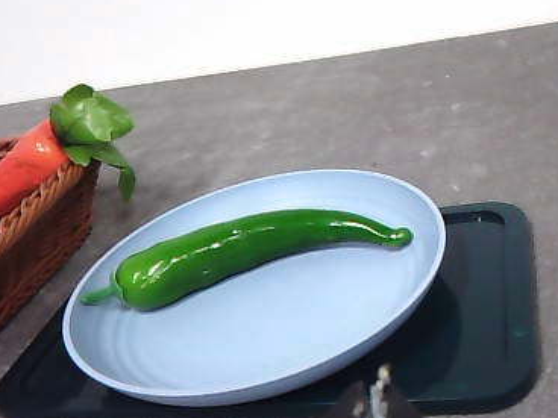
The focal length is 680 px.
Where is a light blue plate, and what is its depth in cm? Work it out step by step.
Location: (276, 327)
Opposite edges: (69, 352), (443, 227)
Apparent size = √((443 - 69)² + (352 - 227)²) = 394 px
Real size ≈ 19.0 cm
Depth = focal length × real size / apparent size = 680 × 19.0 / 394 = 32.8 cm
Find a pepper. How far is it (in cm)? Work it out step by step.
Location: (185, 264)
Opposite edges: (110, 285), (371, 219)
Apparent size = √((371 - 110)² + (285 - 219)²) = 269 px
Real size ≈ 14.6 cm
Depth = focal length × real size / apparent size = 680 × 14.6 / 269 = 36.9 cm
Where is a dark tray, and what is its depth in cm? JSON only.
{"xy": [461, 355], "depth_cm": 30.9}
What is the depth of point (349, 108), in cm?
60.3
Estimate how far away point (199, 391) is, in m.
0.283
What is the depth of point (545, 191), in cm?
41.8
